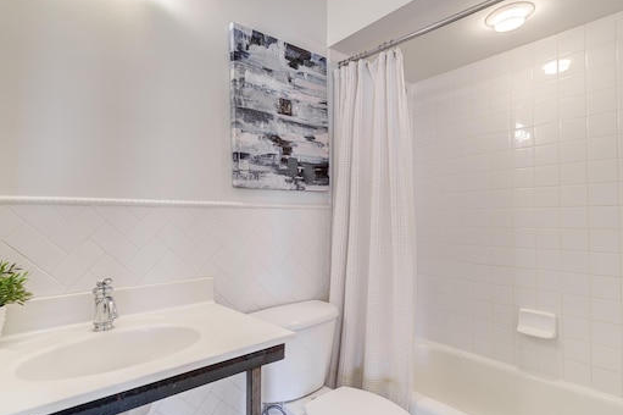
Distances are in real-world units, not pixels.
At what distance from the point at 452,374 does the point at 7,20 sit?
255 centimetres

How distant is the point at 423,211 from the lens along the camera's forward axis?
2290 mm

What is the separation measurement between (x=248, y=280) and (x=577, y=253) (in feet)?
5.25

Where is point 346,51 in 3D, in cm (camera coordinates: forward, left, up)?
(190, -20, 89)

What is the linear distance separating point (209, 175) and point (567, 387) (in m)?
1.96

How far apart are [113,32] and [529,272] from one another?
2190 mm

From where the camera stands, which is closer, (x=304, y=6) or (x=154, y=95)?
(x=154, y=95)

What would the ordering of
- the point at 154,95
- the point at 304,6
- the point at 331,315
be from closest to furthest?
the point at 154,95, the point at 331,315, the point at 304,6

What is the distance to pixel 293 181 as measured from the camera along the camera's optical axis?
163 centimetres

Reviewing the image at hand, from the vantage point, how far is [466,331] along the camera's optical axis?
2019 mm

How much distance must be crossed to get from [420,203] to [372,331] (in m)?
1.09

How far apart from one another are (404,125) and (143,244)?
1224mm

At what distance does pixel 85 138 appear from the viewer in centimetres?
106

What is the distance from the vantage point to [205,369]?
82 cm

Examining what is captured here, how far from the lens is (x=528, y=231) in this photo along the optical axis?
1808 millimetres

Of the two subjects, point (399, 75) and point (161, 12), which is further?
point (399, 75)

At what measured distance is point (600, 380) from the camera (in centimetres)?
156

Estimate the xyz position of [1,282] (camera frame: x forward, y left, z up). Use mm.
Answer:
(807, 788, -191)

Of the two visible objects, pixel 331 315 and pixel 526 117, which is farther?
pixel 526 117

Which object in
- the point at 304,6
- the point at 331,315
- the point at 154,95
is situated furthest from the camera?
the point at 304,6

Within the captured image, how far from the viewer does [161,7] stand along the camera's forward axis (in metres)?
1.24

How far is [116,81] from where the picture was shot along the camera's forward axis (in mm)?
1130

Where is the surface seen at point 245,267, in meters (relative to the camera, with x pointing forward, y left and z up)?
(1.45, 0.30, -0.27)
